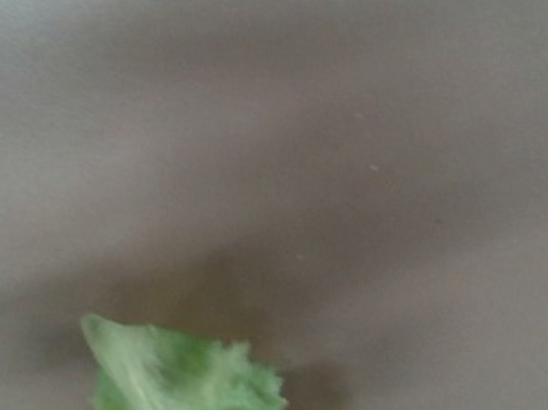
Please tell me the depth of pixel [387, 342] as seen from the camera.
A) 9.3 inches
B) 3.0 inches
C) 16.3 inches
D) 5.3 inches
A
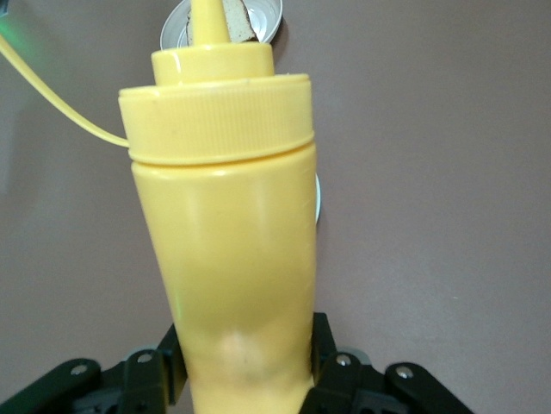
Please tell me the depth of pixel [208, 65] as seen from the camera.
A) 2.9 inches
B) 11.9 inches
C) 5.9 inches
A
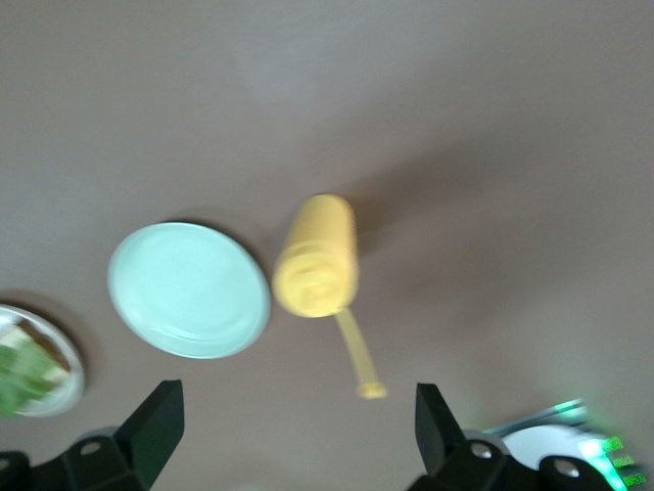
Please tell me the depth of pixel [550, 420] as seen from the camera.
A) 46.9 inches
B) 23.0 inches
B
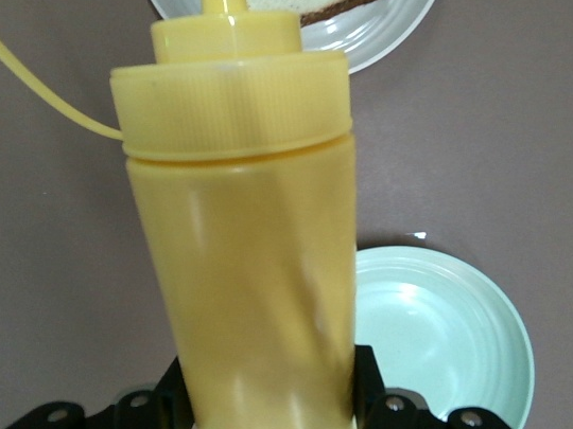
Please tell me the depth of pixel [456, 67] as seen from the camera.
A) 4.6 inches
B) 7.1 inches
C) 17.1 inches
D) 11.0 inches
D
